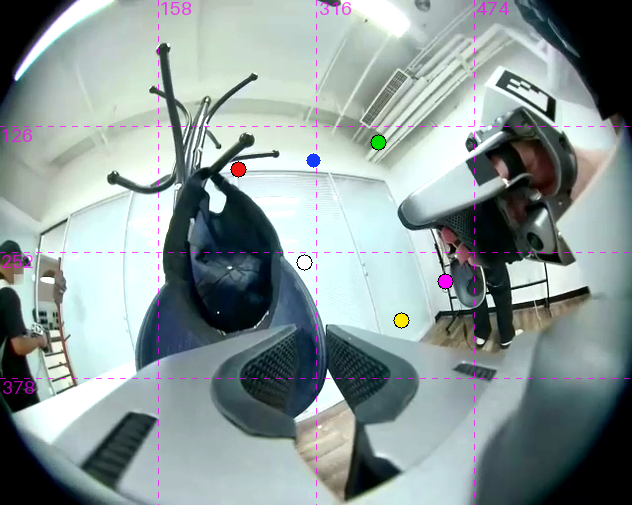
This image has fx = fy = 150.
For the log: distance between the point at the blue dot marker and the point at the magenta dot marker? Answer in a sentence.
Measured in 3D, the distance from the point at the blue dot marker to the point at the magenta dot marker is 2.49 m.
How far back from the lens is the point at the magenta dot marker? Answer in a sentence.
From where the picture was taken, the point at the magenta dot marker is about 1.78 m away.
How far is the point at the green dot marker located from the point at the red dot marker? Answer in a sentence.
The direct distance between the point at the green dot marker and the point at the red dot marker works out to 1.90 m.
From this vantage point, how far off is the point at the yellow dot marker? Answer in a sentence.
The distance from the camera to the point at the yellow dot marker is 1.58 m.
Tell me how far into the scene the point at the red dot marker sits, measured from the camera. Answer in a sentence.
The point at the red dot marker is at a depth of 1.28 m.
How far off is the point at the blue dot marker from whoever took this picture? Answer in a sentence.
The range from the camera to the point at the blue dot marker is 1.65 m.
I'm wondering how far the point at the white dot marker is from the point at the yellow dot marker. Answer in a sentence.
The distance of the point at the yellow dot marker from the point at the white dot marker is about 1.40 m.
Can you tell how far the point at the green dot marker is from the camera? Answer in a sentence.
The point at the green dot marker lies at roughly 1.77 m from the camera.
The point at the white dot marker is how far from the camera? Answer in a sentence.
From the lens, the point at the white dot marker is about 1.31 m away.
